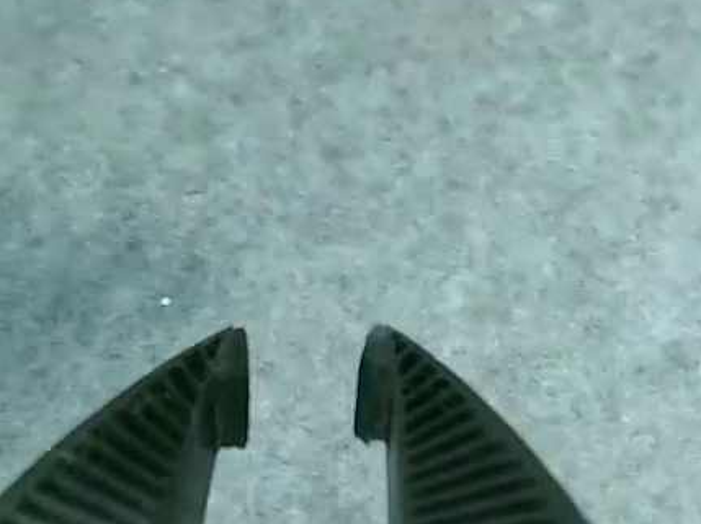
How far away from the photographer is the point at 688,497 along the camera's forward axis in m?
0.190

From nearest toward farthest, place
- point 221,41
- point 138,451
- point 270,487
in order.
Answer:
point 138,451, point 221,41, point 270,487

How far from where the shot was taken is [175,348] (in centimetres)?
17.1

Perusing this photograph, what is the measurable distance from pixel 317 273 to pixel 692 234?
8.8cm

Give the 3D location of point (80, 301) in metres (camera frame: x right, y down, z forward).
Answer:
(-0.062, 0.009, 0.166)

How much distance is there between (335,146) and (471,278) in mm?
45

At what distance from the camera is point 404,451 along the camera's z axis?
101 mm

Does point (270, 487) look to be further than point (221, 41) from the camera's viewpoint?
Yes

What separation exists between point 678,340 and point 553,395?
3.3 centimetres

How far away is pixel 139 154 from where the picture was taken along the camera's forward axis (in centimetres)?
16.0

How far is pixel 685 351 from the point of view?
0.604ft

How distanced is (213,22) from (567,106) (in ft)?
0.270

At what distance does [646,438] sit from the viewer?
187 mm

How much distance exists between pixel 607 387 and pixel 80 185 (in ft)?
0.433

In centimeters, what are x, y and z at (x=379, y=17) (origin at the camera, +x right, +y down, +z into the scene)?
(0.7, -5.4, 16.1)

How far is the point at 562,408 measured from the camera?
18.3 cm

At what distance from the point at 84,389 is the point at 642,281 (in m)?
0.133

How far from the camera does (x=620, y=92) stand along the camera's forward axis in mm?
171

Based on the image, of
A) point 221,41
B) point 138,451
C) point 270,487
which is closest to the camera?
point 138,451

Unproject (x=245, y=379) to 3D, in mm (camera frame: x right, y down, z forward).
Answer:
(-18, 20, 127)

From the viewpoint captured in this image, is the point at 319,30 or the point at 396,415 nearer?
the point at 396,415

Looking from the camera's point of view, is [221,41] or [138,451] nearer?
[138,451]

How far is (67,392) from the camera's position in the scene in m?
0.170
